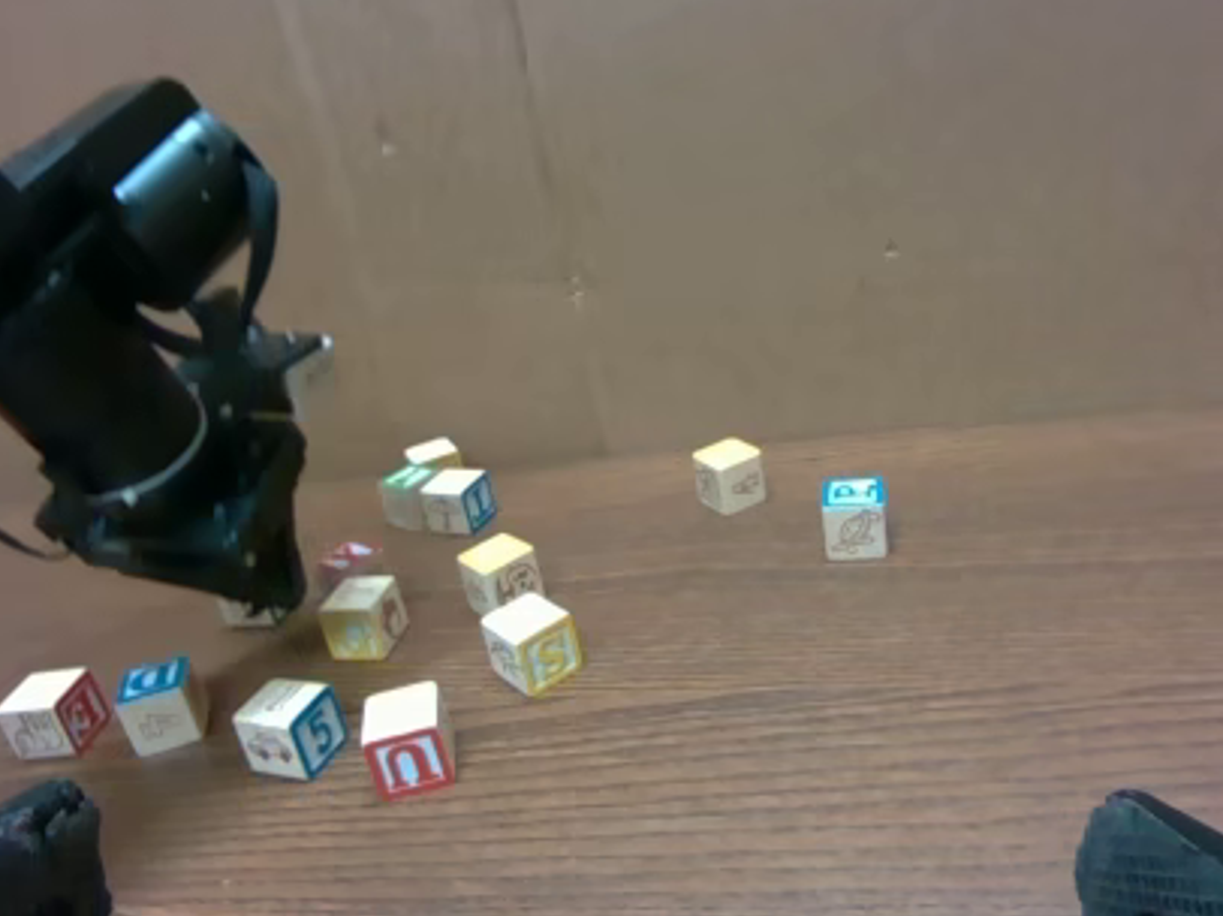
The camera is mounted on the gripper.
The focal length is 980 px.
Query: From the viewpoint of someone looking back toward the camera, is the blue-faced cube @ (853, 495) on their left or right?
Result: left
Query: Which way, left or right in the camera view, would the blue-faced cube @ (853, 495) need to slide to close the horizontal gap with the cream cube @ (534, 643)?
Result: left
